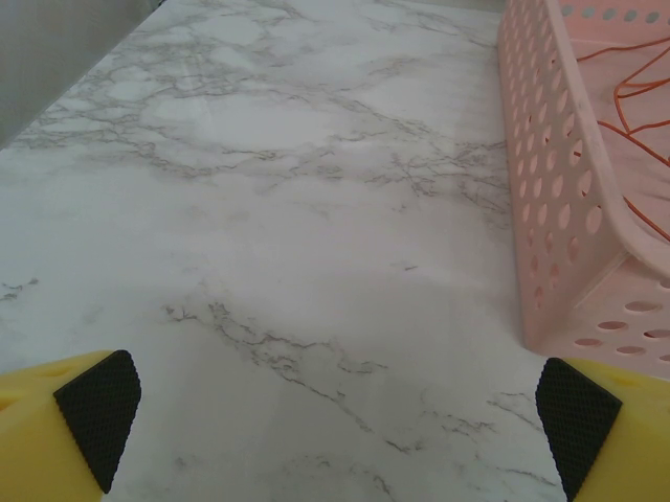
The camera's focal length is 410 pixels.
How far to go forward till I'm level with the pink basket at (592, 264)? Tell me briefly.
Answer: About 33 mm.
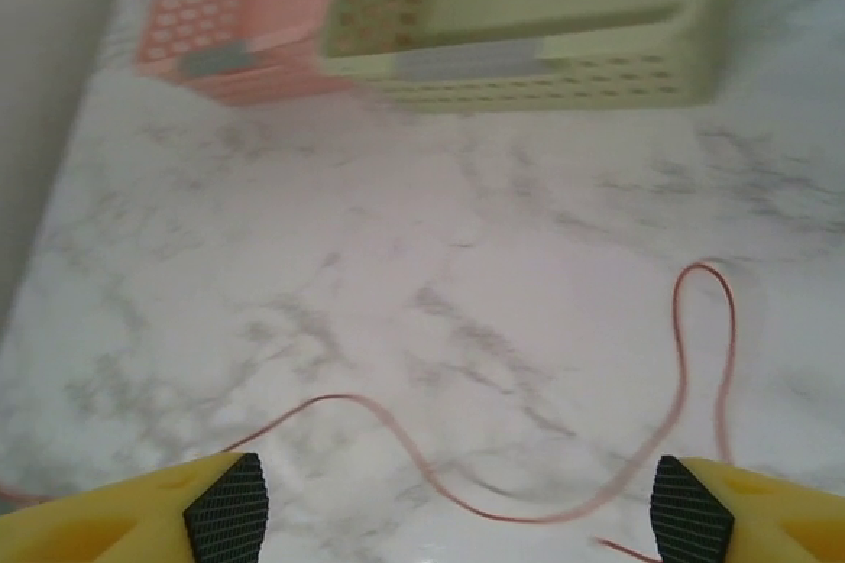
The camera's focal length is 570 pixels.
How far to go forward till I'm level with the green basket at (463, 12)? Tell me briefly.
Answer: About 345 mm.
